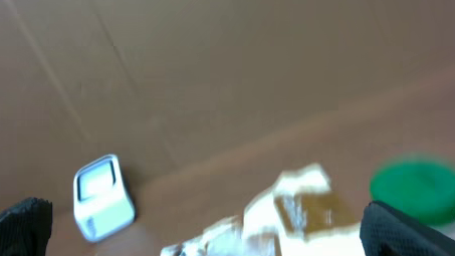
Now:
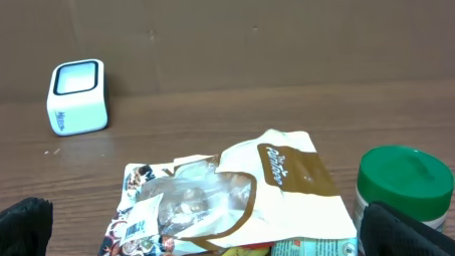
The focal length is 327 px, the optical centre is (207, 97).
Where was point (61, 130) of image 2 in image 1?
[94, 235]
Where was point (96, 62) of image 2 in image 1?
[111, 158]
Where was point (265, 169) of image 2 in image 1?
[284, 221]
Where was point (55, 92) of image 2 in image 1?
[80, 199]
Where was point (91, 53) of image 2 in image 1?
[104, 150]
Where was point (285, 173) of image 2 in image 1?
[305, 221]
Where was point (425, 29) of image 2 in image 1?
[400, 31]
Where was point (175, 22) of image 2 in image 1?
[170, 100]
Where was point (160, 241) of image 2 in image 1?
out of view
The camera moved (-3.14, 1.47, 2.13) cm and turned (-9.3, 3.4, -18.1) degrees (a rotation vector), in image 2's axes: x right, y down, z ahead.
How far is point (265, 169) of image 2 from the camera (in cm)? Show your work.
In image 1: (284, 221)
Lens distortion: small
With the camera's turn undone = (284, 221) rotated by (9.3, -3.4, 18.1) degrees = (229, 177)
Shift in x = 229 - 265 = -36 px
Pixels from centre = 229 - 207 = 22 px
Depth = (focal length × move right - pixels from centre × move ahead) / shift = (327 × (-3.14) - 22 × 2.13) / (-36) = (-1026.78 - 46.86) / (-36) = -1073.64 / (-36) = 29.8 cm
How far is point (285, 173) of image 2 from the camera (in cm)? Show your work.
In image 1: (305, 221)
Lens distortion: small
With the camera's turn undone = (305, 221) rotated by (9.3, -3.4, 18.1) degrees = (248, 182)
Shift in x = 248 - 285 = -37 px
Pixels from centre = 248 - 207 = 41 px
Depth = (focal length × move right - pixels from centre × move ahead) / shift = (327 × (-3.14) - 41 × 2.13) / (-37) = (-1026.78 - 87.33) / (-37) = -1114.11 / (-37) = 30.1 cm
